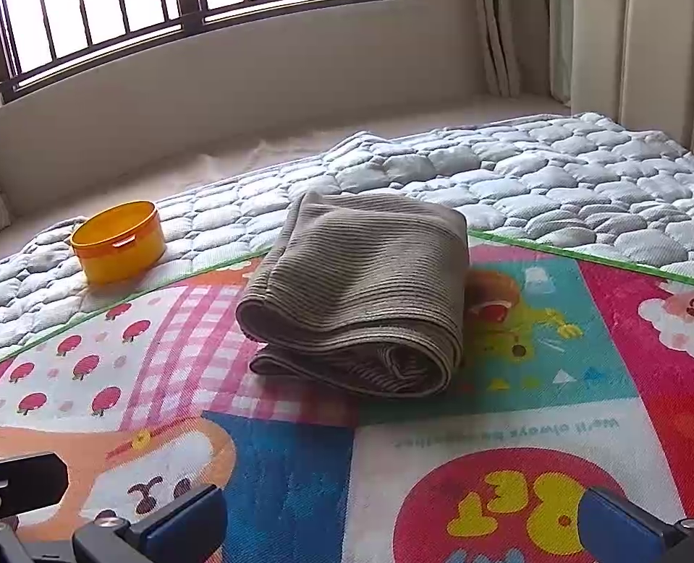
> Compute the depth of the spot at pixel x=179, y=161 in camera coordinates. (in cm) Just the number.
155.0
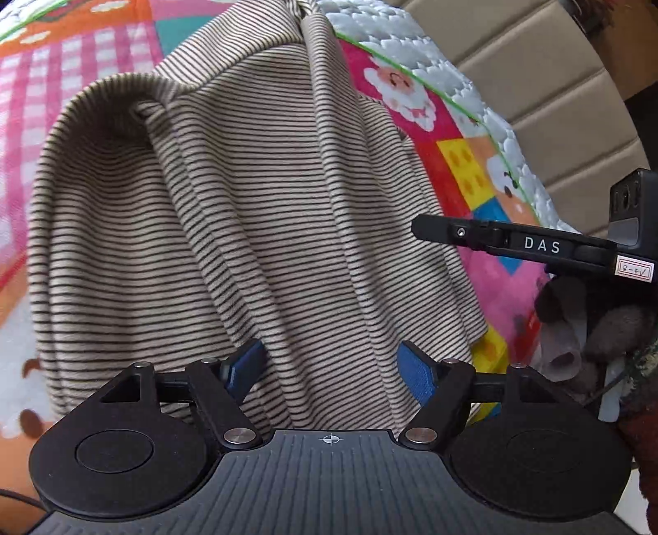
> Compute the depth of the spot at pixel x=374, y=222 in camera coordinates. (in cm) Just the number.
19.6
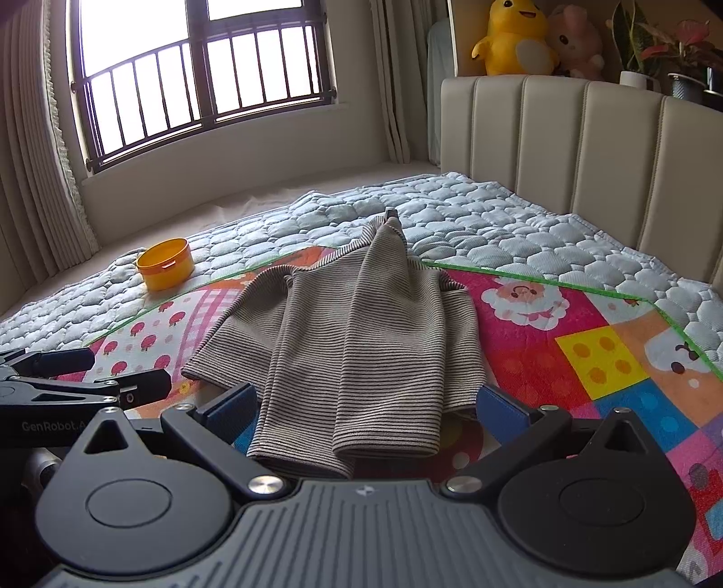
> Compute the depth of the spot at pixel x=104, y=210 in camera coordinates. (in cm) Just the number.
128.2
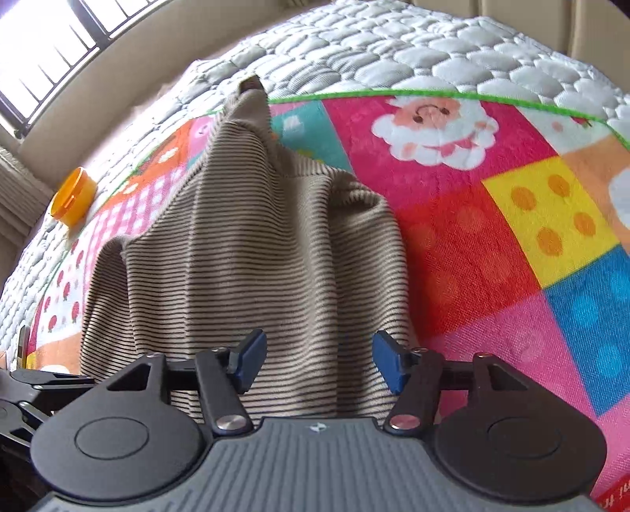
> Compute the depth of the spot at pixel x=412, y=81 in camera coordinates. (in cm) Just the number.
29.0
